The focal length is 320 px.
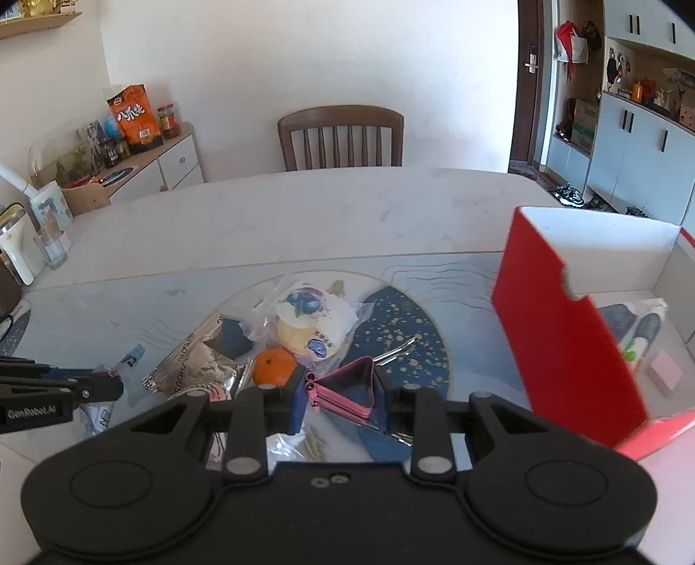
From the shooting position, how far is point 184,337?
302mm

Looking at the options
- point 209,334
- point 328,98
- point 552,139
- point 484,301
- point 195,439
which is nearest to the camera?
point 195,439

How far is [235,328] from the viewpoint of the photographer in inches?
12.14

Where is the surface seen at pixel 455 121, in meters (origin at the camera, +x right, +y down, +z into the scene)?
(0.427, -0.636, 1.117)

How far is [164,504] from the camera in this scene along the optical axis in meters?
0.037

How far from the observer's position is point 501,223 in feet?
1.436

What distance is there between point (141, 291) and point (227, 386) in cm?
24.9

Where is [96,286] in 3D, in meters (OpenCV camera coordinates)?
(-0.380, 0.001, 0.385)

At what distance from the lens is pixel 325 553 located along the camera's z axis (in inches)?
1.29

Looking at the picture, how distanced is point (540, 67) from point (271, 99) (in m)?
2.612

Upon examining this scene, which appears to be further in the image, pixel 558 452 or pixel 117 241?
pixel 117 241

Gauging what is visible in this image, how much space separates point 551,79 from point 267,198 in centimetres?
295.5

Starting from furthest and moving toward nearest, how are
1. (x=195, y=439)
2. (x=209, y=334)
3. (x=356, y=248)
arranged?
(x=356, y=248) → (x=209, y=334) → (x=195, y=439)

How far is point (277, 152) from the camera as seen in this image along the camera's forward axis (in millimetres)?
1199

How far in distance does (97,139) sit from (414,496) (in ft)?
4.488

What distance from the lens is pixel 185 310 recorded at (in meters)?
0.334

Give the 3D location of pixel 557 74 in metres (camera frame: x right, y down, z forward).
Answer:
(1.852, -1.858, 1.968)

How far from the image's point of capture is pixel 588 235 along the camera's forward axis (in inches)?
10.21

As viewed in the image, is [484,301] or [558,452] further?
[484,301]

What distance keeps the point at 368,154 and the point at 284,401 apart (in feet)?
3.866

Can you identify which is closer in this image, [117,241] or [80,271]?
[80,271]

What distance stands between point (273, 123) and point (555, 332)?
3.971 ft

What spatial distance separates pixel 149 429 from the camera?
0.068 m
